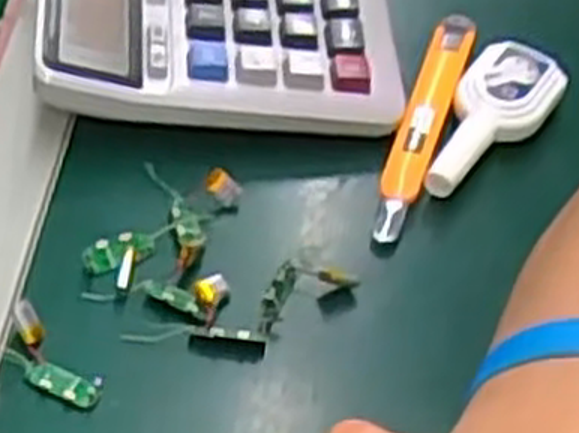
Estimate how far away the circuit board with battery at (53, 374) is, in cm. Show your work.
Edges: (12, 316), (96, 406)
Actual size across the line of sight ≈ 4.5 cm
Apparent size = √((96 − 12)² + (406 − 316)²) = 123 px
Focal length ≈ 1160 px
Depth = focal length × actual size ÷ apparent size = 1160 × 4.5 ÷ 123 = 42.4 cm
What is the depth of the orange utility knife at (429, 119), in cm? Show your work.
Edges: (463, 16), (376, 249)
Actual size across the line of sight ≈ 10.9 cm
Apparent size = √((463 − 376)² + (249 − 16)²) = 249 px
Depth = focal length × actual size ÷ apparent size = 1160 × 10.9 ÷ 249 = 50.8 cm
